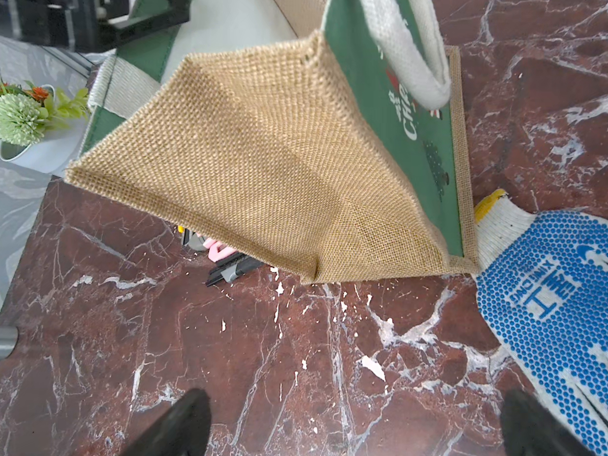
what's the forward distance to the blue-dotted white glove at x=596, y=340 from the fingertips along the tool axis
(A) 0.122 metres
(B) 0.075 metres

(A) 0.122 metres

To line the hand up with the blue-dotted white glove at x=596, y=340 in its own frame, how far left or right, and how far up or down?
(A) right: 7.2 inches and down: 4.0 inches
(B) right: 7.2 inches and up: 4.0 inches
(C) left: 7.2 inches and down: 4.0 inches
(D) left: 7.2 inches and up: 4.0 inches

(A) right: 7.2 inches and down: 4.0 inches

